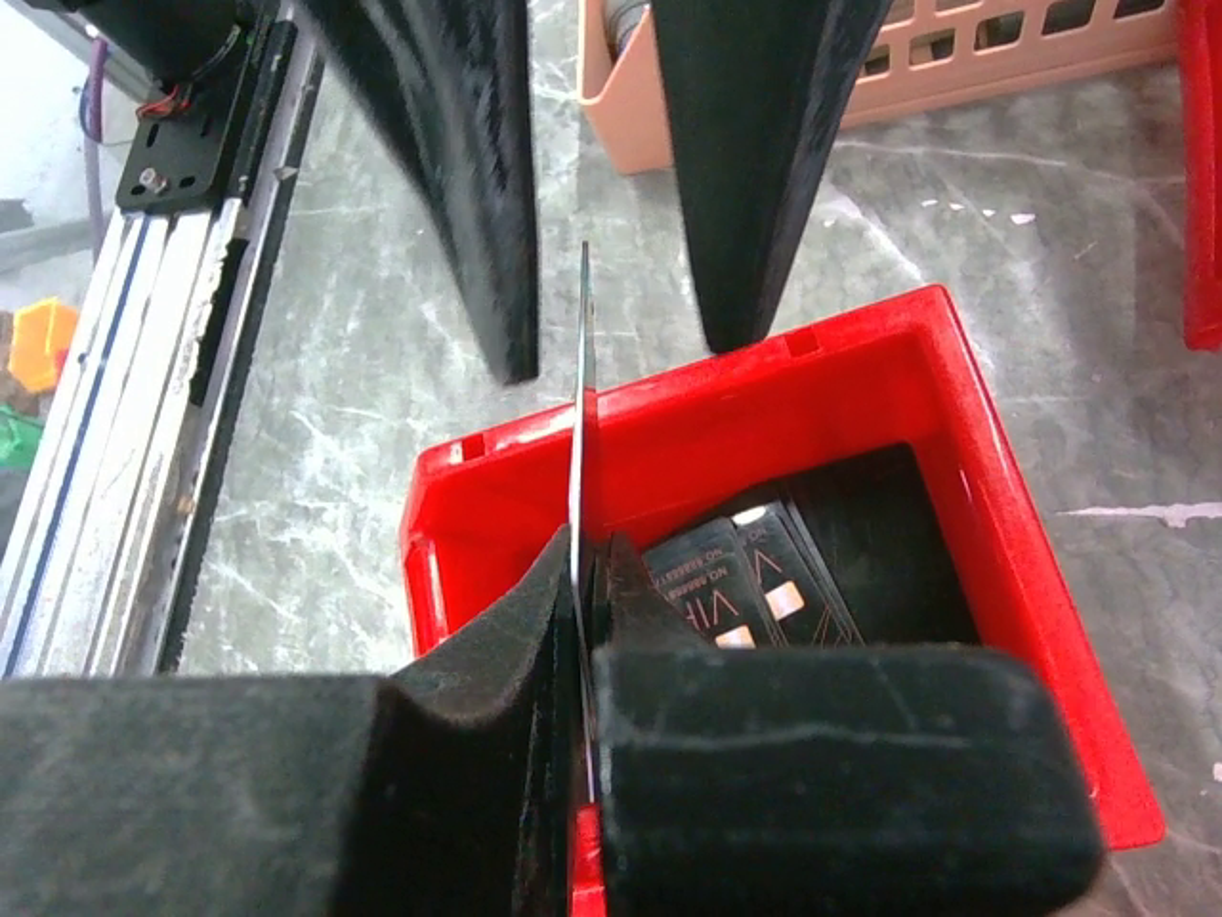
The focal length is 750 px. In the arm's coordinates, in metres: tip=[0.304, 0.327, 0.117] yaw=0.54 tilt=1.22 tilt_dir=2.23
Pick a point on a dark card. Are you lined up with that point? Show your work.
Dark card: pixel (701, 574)
Where the gripper would land if lowered straight down: (708, 597)
Gap right in the picture: about -0.002 m
Gap up in the picture: about 0.008 m
Picture right, in the arm's axes = (cos(yaw), sin(yaw)) = (cos(0.54), sin(0.54)) = (0.858, 0.514)
Picture up, in the arm's axes = (-sin(yaw), cos(yaw)) = (-0.514, 0.858)
Move = gap right * picture right + gap up * picture up = -0.002 * (0.858, 0.514) + 0.008 * (-0.514, 0.858) = (-0.006, 0.006) m
Target = tip + move = (0.304, 0.327) + (-0.006, 0.006) = (0.298, 0.333) m
Length of the move = sqrt((-0.006)^2 + 0.006^2) = 0.008 m
Lined up (within 0.02 m)? 0.008 < 0.02, so yes
